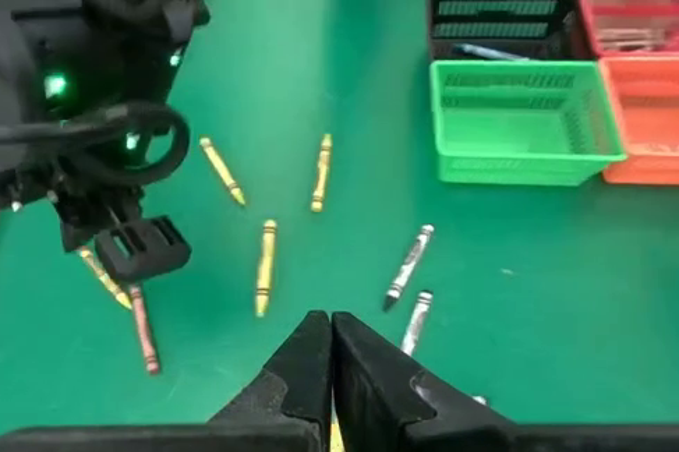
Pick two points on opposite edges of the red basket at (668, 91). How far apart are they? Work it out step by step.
Physical span ≈ 12.0 cm
Edge pixels: (664, 57), (664, 183)
Apparent span = 183 − 57 = 126 px
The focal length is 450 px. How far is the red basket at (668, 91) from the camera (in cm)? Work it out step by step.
Depth = focal length × physical span / apparent span = 450 × 12.0 / 126 = 42.9 cm
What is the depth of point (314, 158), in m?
0.465
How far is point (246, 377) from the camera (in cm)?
37.4
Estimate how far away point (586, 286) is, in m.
0.385
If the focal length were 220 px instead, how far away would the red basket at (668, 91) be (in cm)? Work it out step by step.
Depth = focal length × physical span / apparent span = 220 × 12.0 / 126 = 21.0 cm
